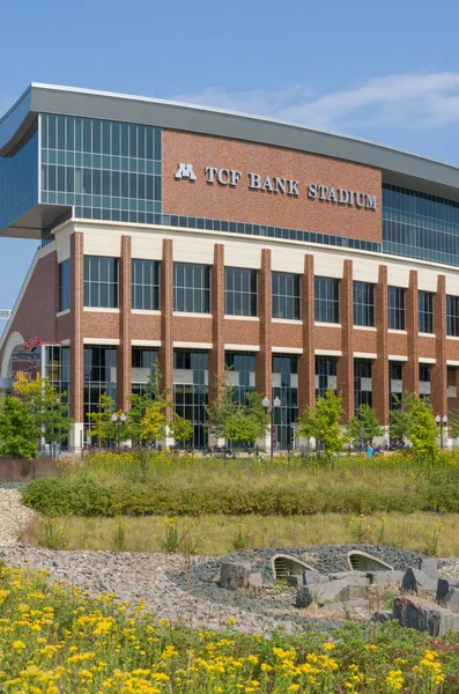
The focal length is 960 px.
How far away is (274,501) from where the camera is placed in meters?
23.8

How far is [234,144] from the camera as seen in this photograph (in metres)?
64.9

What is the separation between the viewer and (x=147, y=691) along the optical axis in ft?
19.4

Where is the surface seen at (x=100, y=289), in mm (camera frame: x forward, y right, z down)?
(58656, -7927, -3504)

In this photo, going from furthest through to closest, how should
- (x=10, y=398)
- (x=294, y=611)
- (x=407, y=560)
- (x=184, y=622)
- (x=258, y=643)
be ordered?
(x=10, y=398), (x=407, y=560), (x=294, y=611), (x=184, y=622), (x=258, y=643)

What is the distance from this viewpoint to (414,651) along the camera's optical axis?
928cm

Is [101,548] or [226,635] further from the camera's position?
[101,548]

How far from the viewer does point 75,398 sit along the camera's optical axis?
188 ft

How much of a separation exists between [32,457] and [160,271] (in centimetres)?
2724

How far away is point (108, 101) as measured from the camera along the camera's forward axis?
199ft

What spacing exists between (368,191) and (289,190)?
811 cm

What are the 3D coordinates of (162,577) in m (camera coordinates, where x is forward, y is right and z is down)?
(16.39, -1.15, 3.95)

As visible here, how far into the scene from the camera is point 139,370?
60.2 m

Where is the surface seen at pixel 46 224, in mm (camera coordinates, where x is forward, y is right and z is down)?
(67062, -12786, -8537)

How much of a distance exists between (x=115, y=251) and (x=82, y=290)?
324cm

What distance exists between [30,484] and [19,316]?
156 feet

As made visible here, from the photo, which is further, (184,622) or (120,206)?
(120,206)

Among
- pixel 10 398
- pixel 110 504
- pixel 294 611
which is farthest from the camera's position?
pixel 10 398

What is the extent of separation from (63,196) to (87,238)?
3546 millimetres

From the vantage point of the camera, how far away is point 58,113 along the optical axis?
196ft

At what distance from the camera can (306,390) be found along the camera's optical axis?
65875mm

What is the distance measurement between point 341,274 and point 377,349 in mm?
6440

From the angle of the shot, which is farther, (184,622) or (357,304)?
(357,304)
